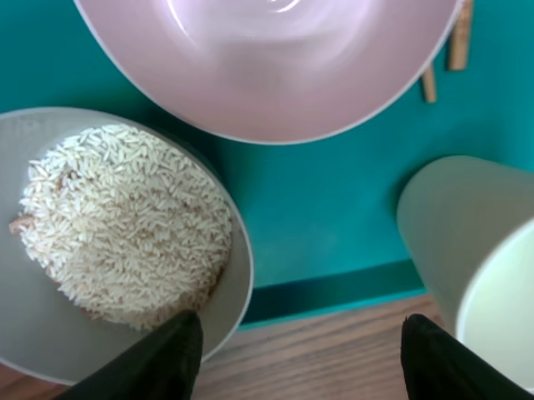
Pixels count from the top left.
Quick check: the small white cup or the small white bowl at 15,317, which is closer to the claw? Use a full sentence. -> Comparing the small white cup with the small white bowl at 15,317, the fingertips are nearer to the small white cup.
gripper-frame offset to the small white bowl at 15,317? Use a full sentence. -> In the gripper's own frame, the offset from the fingertips to the small white bowl at 15,317 is 12.9 cm to the left, 4.6 cm down and 5.1 cm forward.
